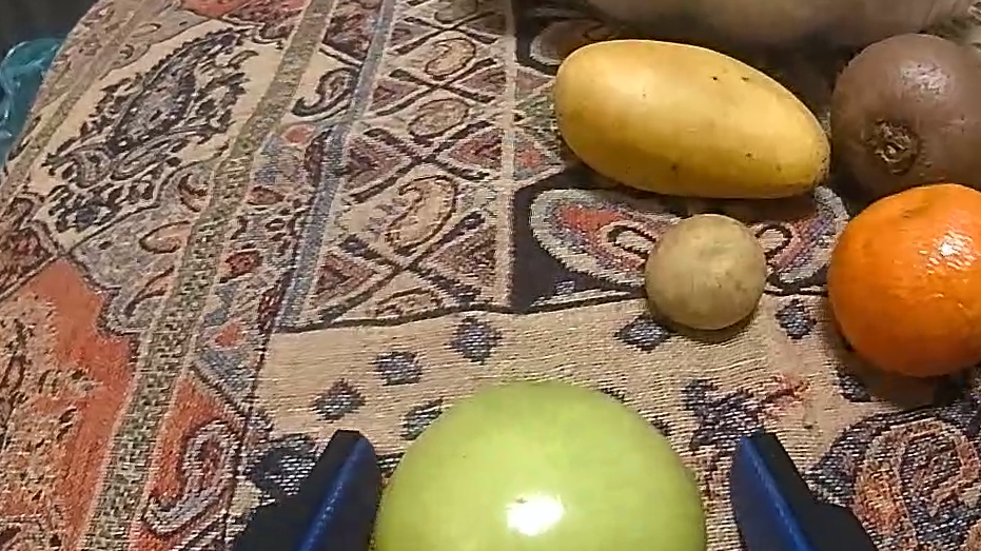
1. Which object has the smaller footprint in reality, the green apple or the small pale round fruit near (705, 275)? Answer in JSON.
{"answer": "small pale round fruit"}
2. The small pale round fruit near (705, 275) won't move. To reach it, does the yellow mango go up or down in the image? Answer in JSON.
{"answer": "down"}
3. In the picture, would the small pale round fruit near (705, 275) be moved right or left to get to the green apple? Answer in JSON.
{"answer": "left"}
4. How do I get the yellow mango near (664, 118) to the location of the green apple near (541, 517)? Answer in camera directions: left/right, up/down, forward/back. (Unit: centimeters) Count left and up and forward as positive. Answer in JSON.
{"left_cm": 2.9, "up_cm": -6.8, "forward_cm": -8.1}
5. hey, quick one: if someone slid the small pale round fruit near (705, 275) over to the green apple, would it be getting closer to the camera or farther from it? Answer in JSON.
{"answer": "closer"}
